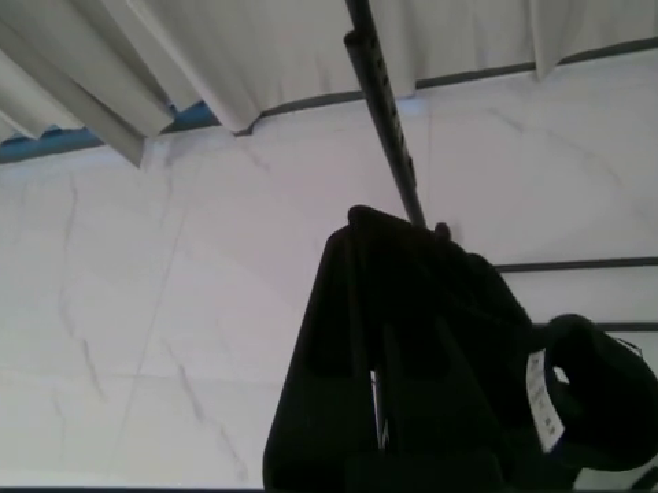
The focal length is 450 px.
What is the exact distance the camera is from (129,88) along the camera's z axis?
1448 millimetres

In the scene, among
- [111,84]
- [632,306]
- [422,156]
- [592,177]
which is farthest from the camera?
[111,84]

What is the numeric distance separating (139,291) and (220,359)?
1.302 ft

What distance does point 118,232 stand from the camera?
152.7cm

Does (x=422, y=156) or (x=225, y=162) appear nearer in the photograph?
(x=422, y=156)

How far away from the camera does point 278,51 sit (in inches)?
53.55

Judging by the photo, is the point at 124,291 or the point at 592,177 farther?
the point at 124,291

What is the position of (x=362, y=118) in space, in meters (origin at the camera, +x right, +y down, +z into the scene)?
(0.103, -0.400, 1.396)

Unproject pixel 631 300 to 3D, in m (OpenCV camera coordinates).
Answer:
(0.630, 0.113, 0.933)

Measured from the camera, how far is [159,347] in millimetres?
1264

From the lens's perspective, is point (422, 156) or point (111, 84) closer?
point (422, 156)

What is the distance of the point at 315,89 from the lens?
1.45m

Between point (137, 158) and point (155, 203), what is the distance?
0.634 ft

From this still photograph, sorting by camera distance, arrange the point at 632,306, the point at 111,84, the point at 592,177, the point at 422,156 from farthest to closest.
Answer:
the point at 111,84, the point at 422,156, the point at 592,177, the point at 632,306

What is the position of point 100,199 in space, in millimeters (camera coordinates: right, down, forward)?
(-851, -176, 1637)

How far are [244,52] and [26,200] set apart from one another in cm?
113.8

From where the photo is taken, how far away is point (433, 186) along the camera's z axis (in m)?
1.21

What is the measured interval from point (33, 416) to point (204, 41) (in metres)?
1.22

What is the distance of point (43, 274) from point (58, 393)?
474 mm

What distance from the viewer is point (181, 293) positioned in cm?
132.4

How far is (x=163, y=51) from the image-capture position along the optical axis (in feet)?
4.39

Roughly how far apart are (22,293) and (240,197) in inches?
34.57

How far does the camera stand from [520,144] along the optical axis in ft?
3.88
